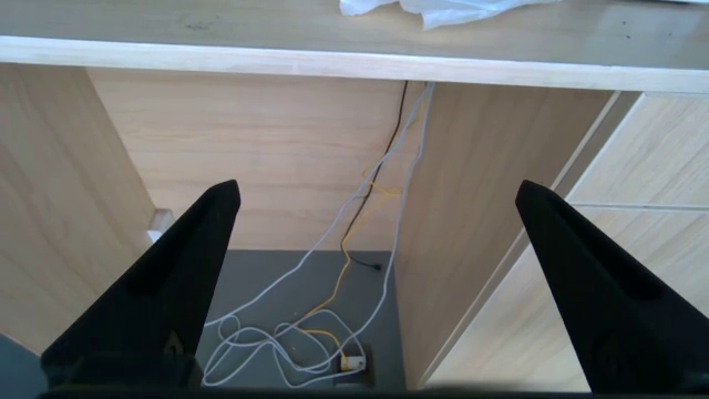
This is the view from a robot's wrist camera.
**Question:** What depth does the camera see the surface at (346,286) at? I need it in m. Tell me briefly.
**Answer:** 1.184 meters from the camera.

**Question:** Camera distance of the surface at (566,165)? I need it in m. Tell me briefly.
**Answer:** 0.345 meters, roughly.

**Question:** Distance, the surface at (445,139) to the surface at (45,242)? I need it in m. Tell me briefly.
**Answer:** 0.774 meters

